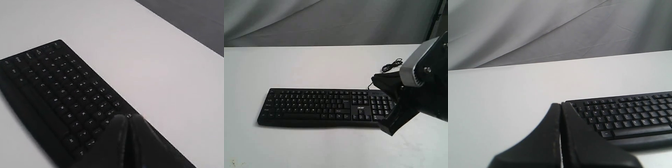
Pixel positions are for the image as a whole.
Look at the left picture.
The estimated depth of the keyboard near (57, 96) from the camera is 420 mm.
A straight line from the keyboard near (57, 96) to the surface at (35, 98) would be 33 mm long.
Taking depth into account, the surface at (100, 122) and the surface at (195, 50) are 338 mm apart.
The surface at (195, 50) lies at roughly 614 mm from the camera.
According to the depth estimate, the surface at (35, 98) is 410 mm from the camera.
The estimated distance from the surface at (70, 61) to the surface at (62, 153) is 179 mm.
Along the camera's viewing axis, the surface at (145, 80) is 510 mm out.
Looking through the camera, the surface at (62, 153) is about 358 mm away.
